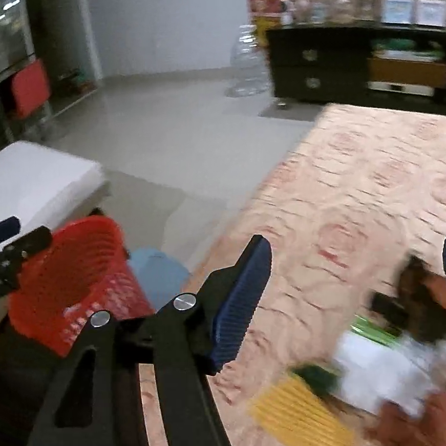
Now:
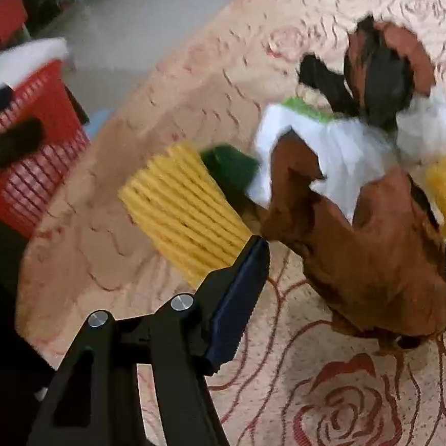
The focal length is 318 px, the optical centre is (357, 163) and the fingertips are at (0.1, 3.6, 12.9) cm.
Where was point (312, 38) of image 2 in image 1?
[358, 239]
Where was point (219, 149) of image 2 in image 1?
[311, 368]
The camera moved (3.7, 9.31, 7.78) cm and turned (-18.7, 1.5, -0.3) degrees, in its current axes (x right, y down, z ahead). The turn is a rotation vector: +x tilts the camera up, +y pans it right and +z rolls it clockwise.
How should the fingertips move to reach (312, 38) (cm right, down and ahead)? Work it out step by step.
Same point in image 1: (358, 239)
Lens distortion: too large to triangulate
Depth: about 30.3 cm
Right of the camera: about -4.6 cm
Down from the camera: about -12.7 cm
From the fingertips = (right, down, depth) - fingertips = (-4.6, -12.7, 30.3) - (0.1, 3.6, 12.9) = (-4.7, -16.3, 17.4) cm
Would closing now pinch that exact spot? no
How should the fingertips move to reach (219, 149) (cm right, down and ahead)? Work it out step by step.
Same point in image 1: (311, 368)
Lens distortion: too large to triangulate
Depth: about 16.8 cm
Right of the camera: about -7.8 cm
Down from the camera: about -0.8 cm
From the fingertips = (right, down, depth) - fingertips = (-7.8, -0.8, 16.8) - (0.1, 3.6, 12.9) = (-7.9, -4.4, 3.9) cm
Would closing now pinch that exact spot? no
